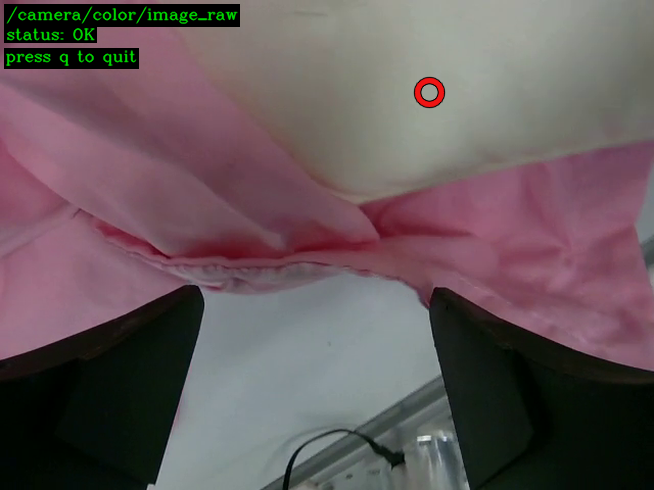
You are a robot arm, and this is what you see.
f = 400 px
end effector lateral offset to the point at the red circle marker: 2 inches right
